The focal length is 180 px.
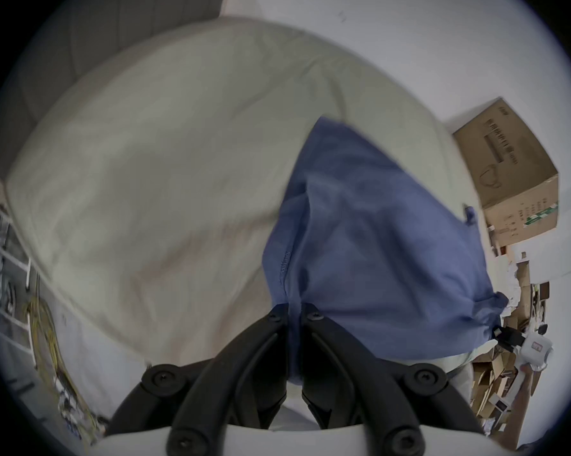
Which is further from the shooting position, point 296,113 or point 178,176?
point 296,113

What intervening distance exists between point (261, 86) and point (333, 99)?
0.131 meters

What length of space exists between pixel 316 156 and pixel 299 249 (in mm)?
118

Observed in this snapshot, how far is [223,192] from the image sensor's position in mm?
163

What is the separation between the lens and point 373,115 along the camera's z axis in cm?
29.8

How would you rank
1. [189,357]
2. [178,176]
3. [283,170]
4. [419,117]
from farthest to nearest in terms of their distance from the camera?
[419,117], [283,170], [178,176], [189,357]

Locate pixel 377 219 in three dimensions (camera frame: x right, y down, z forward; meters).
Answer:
(0.107, -0.011, 0.194)

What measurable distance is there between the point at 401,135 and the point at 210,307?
0.457m

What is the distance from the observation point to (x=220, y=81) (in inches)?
8.26

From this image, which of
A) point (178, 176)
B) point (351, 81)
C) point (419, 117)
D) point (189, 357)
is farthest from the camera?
point (419, 117)

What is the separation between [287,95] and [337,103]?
96 mm

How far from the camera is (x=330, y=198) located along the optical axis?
0.610 feet

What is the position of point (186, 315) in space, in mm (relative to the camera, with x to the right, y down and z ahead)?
(-80, 70, 122)

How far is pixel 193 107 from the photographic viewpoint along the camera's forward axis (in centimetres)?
18.1

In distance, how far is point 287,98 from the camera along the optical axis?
0.763 ft

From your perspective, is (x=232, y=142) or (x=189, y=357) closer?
(x=189, y=357)

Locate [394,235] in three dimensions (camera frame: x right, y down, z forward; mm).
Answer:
(130, 8, 192)

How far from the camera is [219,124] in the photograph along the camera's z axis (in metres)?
0.184

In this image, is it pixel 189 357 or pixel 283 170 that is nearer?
pixel 189 357

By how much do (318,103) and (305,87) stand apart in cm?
5.1

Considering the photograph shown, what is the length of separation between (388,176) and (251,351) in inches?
10.00

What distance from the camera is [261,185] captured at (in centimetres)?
17.6

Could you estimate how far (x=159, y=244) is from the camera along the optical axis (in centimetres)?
13.1
